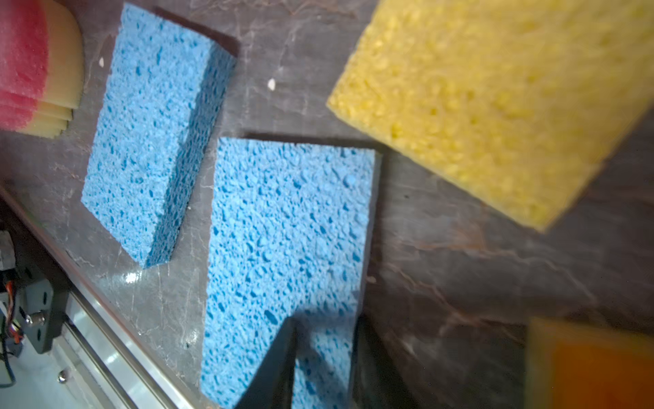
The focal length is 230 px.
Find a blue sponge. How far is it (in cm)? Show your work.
Location: (171, 69)
Edges: (113, 235), (182, 27)
Size in pixels = sqrt((182 - 113)^2 + (235 - 27)^2) = 219 px
Physical size: about 11.7 cm
Depth = focal length * physical size / size in pixels = 230 * 11.7 / 219 = 12.3 cm
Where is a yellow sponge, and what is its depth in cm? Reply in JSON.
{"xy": [505, 91], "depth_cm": 6.3}
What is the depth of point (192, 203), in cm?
13.4
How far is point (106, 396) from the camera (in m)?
0.173
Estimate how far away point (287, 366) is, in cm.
6.8
